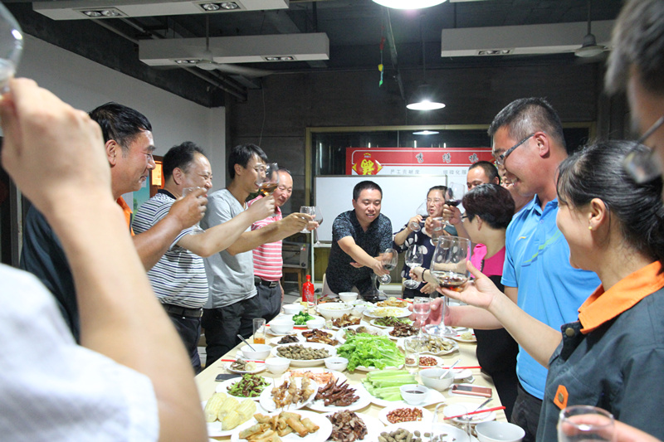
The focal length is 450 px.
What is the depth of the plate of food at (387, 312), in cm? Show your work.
Edges: (363, 312), (410, 311)
Physical size ~ 36.0 cm
Size in the image = sqrt((410 - 363)**2 + (312 - 311)**2) = 47 px
Distance = focal length * physical size / size in the image = 450 * 36.0 / 47 = 344.7 cm
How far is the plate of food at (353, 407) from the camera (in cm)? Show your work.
Edges: (311, 409), (363, 387)
Physical size ~ 23.7 cm
Size in the image = sqrt((363 - 311)**2 + (409 - 387)**2) = 56 px
Distance = focal length * physical size / size in the image = 450 * 23.7 / 56 = 190.4 cm
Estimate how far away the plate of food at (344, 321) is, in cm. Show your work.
Edges: (332, 323), (360, 317)
Physical size ~ 20.2 cm
Size in the image = sqrt((360 - 332)**2 + (323 - 317)**2) = 29 px
Distance = focal length * physical size / size in the image = 450 * 20.2 / 29 = 313.4 cm
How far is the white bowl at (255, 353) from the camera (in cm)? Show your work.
Edges: (240, 349), (270, 351)
Physical size ~ 15.9 cm
Size in the image = sqrt((270 - 240)**2 + (351 - 349)**2) = 30 px
Distance = focal length * physical size / size in the image = 450 * 15.9 / 30 = 238.5 cm
